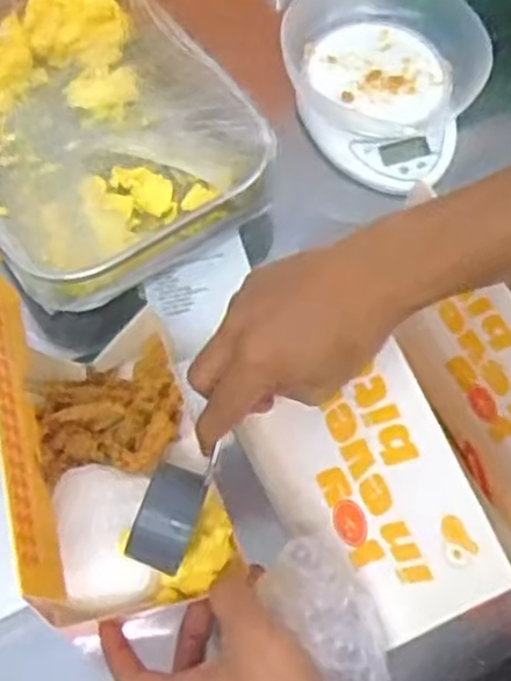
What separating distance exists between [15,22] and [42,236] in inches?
7.50

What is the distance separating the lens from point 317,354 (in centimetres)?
39.7

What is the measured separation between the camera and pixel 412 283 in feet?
1.28

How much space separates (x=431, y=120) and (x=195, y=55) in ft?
0.61

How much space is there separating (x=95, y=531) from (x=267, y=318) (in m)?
0.17

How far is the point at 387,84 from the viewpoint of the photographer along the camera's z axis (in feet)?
2.09

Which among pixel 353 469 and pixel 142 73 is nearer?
pixel 353 469

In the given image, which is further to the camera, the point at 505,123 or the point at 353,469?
the point at 505,123

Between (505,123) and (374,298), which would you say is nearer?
(374,298)

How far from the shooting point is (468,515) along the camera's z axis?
39.5 cm

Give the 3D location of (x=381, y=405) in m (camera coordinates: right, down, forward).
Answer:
(0.065, 0.033, 0.434)

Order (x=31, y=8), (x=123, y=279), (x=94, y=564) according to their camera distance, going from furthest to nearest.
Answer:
(x=31, y=8) → (x=123, y=279) → (x=94, y=564)

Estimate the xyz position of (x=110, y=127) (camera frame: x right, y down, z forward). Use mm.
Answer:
(-118, -175, 653)

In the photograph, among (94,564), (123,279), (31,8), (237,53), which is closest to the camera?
(94,564)

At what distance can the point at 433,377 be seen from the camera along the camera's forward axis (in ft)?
1.67

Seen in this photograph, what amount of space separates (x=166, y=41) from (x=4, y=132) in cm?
15.0

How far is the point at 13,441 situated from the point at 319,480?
0.554 feet

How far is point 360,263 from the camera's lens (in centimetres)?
39.1

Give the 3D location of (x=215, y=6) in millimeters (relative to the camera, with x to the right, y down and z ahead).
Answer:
(-40, -335, 794)

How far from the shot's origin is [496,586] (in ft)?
1.26

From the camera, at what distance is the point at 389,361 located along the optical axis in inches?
16.96

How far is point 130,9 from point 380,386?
15.19 inches

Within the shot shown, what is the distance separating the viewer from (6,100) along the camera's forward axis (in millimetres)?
653
